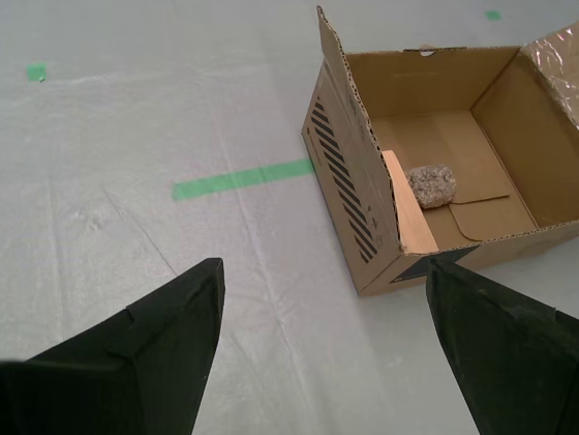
Input: Between the spot at pixel column 521, row 302 and the spot at pixel column 361, row 400, which is at greater depth? Tell me briefly.
Output: That would be the spot at pixel column 361, row 400.
Input: Between the spot at pixel column 531, row 349 and the spot at pixel column 133, row 128, which is at greater depth? Tell me briefly.
Output: That would be the spot at pixel column 133, row 128.
Input: Between the spot at pixel column 294, row 35 and the spot at pixel column 152, row 234, which is at greater depth? Tell me briefly.
Output: That would be the spot at pixel column 294, row 35.
Input: Give the 3D distance separating the spot at pixel column 521, row 302 and the spot at pixel column 427, row 105. Tell me briefly.
Output: About 45.0 cm.
